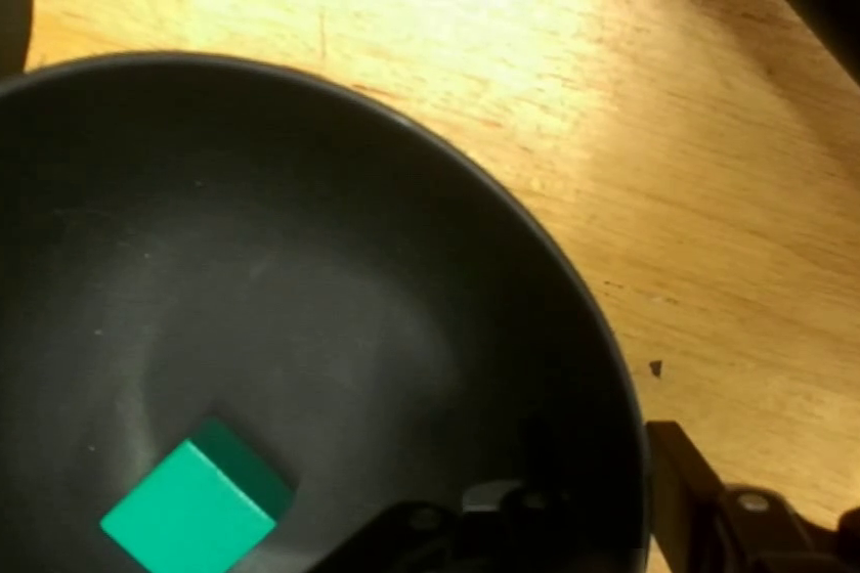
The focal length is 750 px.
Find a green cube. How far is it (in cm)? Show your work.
Pixel: (205, 504)
Edges: (144, 567), (256, 455)
Span in pixels = √((256 - 144)² + (567 - 455)²) = 158 px
Real span ≈ 3.8 cm
Depth = focal length × real span / span in pixels = 750 × 3.8 / 158 = 18.0 cm
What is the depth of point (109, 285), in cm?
18.0
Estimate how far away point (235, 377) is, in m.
0.195
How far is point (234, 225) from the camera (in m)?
0.178
